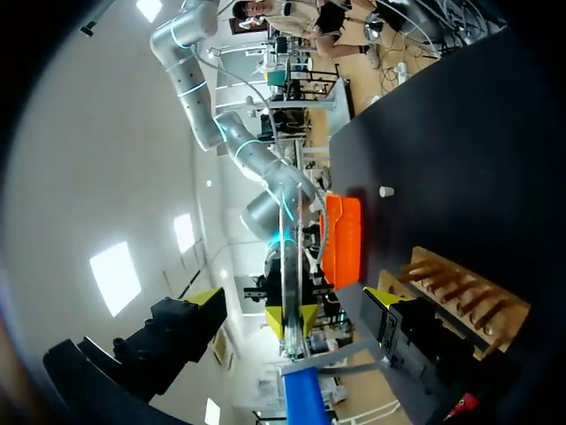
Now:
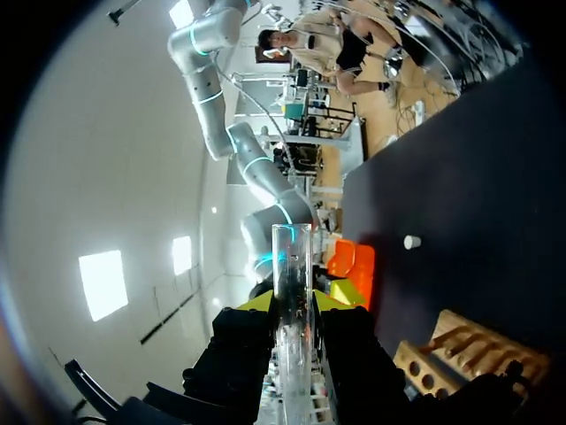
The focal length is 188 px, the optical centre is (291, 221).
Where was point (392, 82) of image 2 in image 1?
[372, 45]
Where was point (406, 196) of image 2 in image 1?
[380, 154]
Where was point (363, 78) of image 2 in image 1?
[344, 42]
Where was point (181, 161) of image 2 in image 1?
[170, 143]
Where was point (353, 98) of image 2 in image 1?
[335, 60]
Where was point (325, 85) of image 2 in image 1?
[306, 49]
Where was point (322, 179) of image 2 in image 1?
[311, 139]
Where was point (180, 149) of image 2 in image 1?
[168, 131]
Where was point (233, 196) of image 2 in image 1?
[226, 166]
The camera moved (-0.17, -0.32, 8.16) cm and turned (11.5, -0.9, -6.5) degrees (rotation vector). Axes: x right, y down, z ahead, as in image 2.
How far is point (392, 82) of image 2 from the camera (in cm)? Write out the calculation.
Match in image 1: (372, 45)
Lens distortion: too large to triangulate
Estimated depth ≈ 116.3 cm
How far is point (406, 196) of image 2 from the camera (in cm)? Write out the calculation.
Match in image 1: (380, 154)
Lens distortion: too large to triangulate
Estimated depth ≈ 31.6 cm
